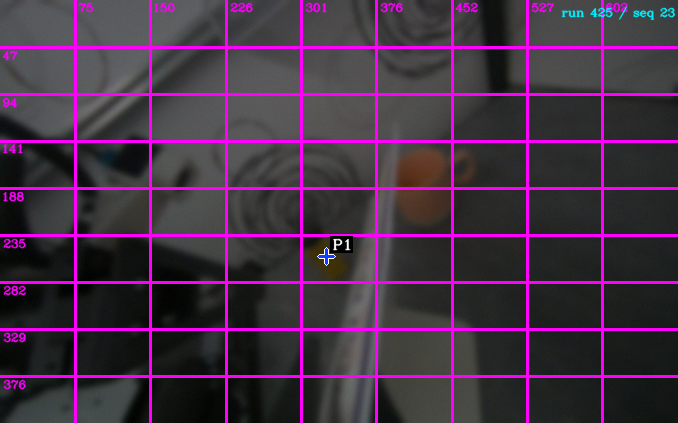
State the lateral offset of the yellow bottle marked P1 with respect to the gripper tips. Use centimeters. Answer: 1.2 cm to the left, more or less.
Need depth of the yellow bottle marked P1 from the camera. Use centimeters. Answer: Roughly 38.9 cm from the viewpoint.
